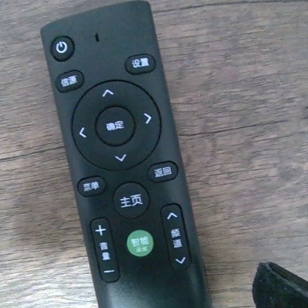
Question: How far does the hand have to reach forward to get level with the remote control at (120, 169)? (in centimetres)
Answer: 1.6 centimetres

